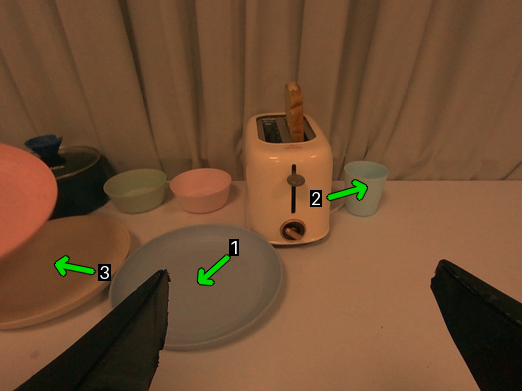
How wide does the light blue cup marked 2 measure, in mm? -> 65 mm.
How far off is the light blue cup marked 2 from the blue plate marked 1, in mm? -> 315 mm.
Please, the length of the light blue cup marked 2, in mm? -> 103 mm.
